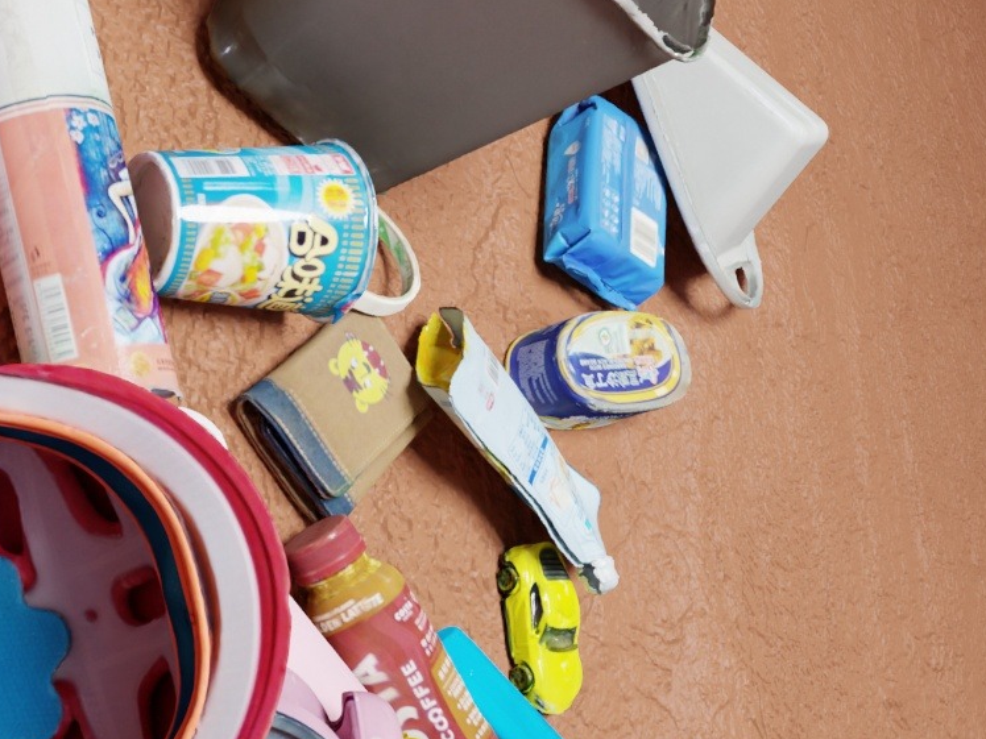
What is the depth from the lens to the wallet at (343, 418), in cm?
67.3
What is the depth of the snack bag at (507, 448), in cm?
73.8
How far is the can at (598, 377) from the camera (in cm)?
82.2
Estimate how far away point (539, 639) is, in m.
0.723
